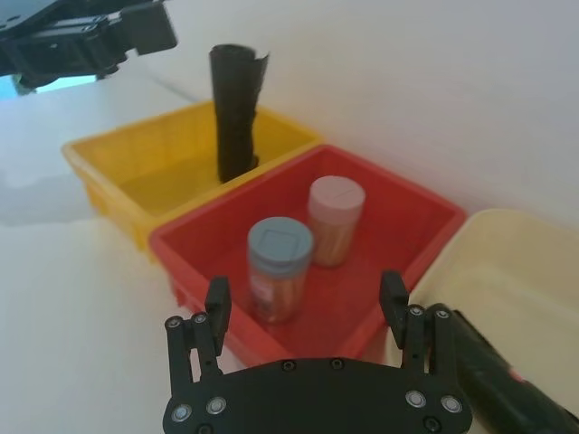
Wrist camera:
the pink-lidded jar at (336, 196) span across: 4.3 cm
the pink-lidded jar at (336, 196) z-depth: 31.7 cm
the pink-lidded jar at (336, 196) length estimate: 8.8 cm
